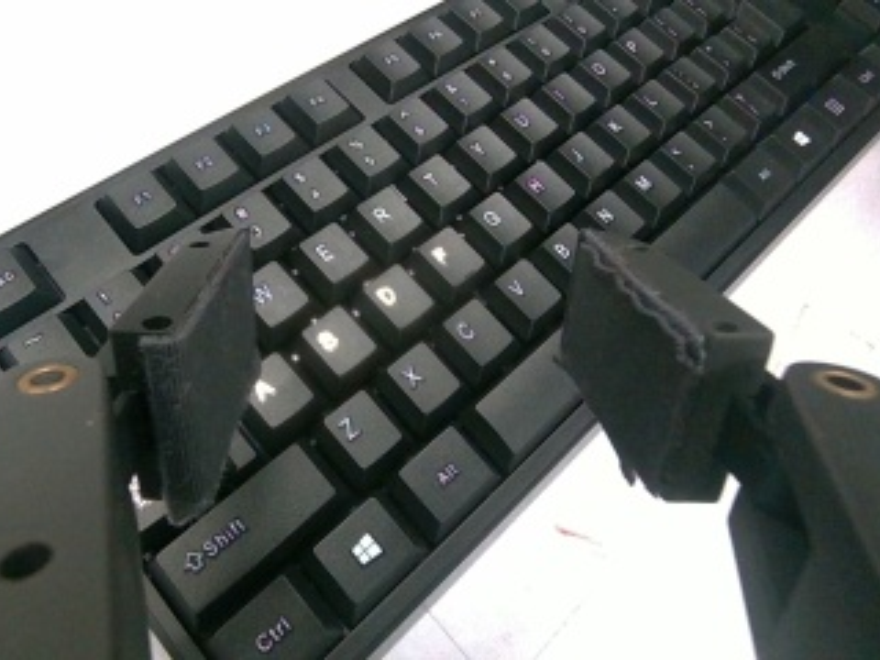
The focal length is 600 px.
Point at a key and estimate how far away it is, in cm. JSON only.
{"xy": [235, 543], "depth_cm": 11.9}
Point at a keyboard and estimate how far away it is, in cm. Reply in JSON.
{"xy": [518, 122], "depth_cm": 17.5}
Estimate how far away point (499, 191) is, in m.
0.170
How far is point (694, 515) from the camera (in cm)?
15.3
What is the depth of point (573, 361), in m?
0.105
